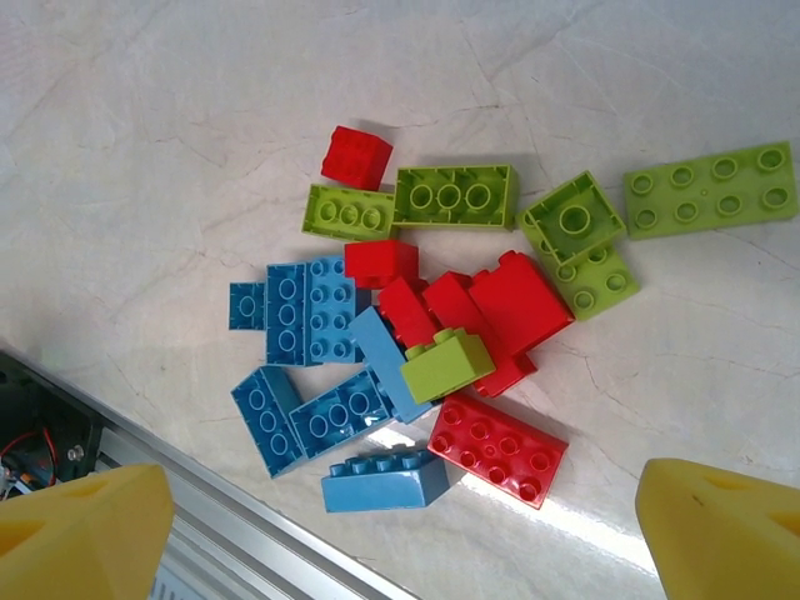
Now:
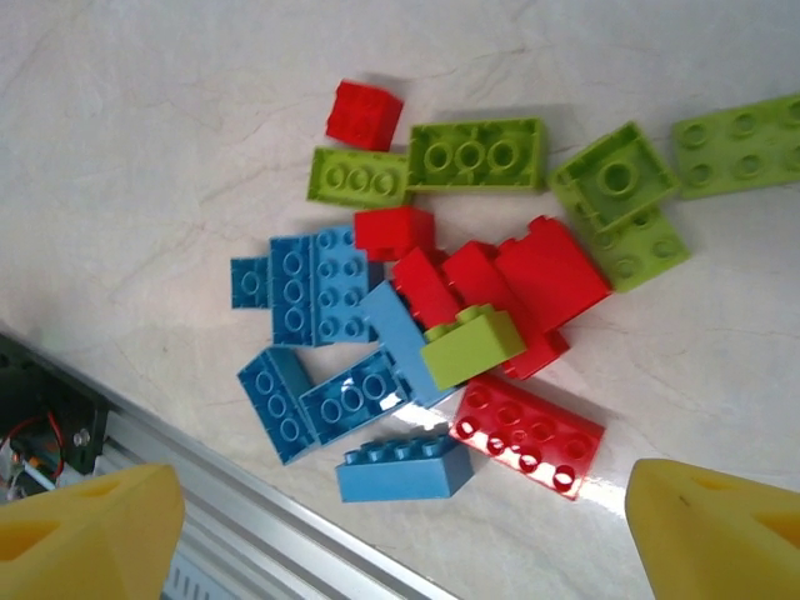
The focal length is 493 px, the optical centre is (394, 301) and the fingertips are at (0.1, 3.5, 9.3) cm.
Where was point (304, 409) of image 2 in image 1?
[293, 424]
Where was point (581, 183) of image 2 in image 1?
[543, 223]
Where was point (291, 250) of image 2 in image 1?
[286, 277]
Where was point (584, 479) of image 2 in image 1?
[548, 490]
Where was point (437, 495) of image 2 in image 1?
[415, 504]
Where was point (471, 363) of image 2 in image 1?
[445, 379]
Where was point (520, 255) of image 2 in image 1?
[491, 285]
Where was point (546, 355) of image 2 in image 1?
[514, 375]
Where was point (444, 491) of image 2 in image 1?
[421, 501]
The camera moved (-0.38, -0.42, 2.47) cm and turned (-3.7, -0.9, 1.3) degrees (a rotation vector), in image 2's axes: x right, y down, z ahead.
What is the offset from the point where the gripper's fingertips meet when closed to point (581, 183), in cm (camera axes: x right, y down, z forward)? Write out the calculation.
Match in image 1: (543, 223)
Lens distortion: small
Without the rotation = (543, 223) rotated by (3.7, 0.9, -1.3) degrees = (551, 186)
Disparity in x = 551 - 581 = -30 px
Pixels from centre = 551 - 394 = 157 px
Depth = (focal length * move right - pixels from centre * move ahead) / disparity = (493 * (-0.38) - 157 * 2.47) / (-30) = (-187.34 - 387.79) / (-30) = -575.13 / (-30) = 19.2 cm
Right of the camera: about 7.4 cm
Down from the camera: about -4.7 cm
Offset = (right, down, depth) - fingertips = (7.4, -4.7, 19.2) - (0.1, 3.5, 9.3) = (7.3, -8.2, 9.9) cm
Between the fingers? no
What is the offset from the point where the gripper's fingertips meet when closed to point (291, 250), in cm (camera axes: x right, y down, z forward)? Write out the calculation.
Match in image 1: (286, 277)
Lens distortion: small
Without the rotation = (286, 277) rotated by (3.7, 0.9, -1.3) degrees = (293, 247)
Disparity in y = 247 - 250 = -3 px, too small to triangulate
Depth by eye: about 28.9 cm
Right of the camera = (x - centre x) * depth / focal length = (291 - 394) * 28.9 / 493 = -6.0 cm
Down from the camera = (y - centre y) * depth / focal length = (250 - 301) * 28.9 / 493 = -3.0 cm
Offset = (right, down, depth) - fingertips = (-6.0, -3.0, 28.9) - (0.1, 3.5, 9.3) = (-6.1, -6.5, 19.6) cm
Between the fingers? no
